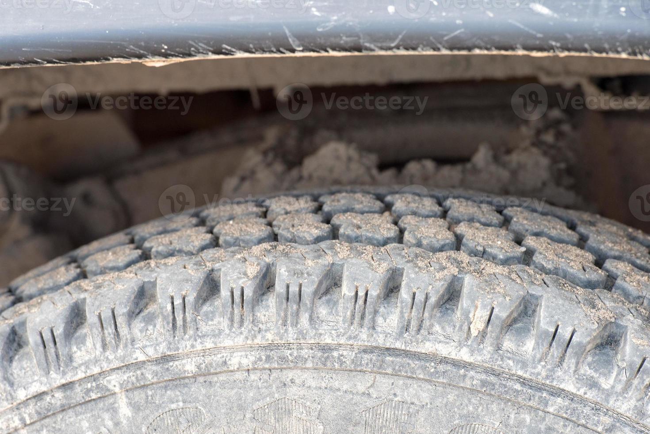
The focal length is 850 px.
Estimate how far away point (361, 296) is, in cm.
48.4
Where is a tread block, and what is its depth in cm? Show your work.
Pixel: (567, 323)
Endpoints: (563, 366), (572, 284)
Span in pixels = √((572 − 563)² + (366 − 284)²) = 82 px
Real span ≈ 4.5 cm
Distance from the camera = focal length × real span / span in pixels = 850 × 4.5 / 82 = 46.6 cm
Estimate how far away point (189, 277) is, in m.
0.503
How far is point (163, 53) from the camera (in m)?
0.468
